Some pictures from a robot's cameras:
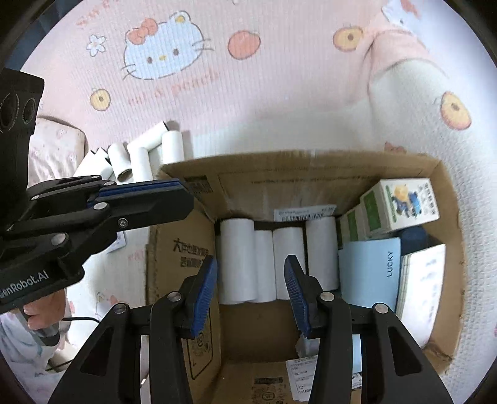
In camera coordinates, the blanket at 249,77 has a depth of 34cm.
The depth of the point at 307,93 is 34cm.
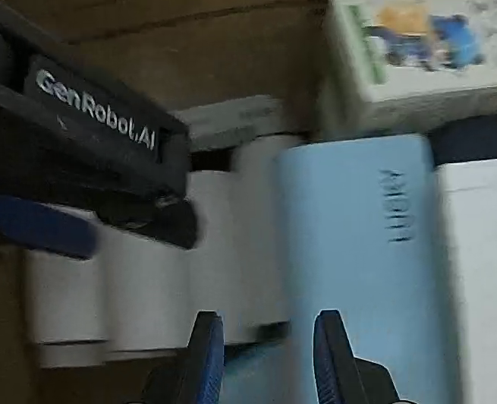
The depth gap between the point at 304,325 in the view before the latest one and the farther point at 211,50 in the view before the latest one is 22cm.
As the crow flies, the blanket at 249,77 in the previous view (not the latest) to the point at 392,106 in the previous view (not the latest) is 32cm.
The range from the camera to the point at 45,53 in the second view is 8cm.
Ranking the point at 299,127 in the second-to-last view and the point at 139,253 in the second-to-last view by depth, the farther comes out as the point at 299,127 in the second-to-last view.
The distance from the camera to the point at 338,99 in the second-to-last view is 32cm.
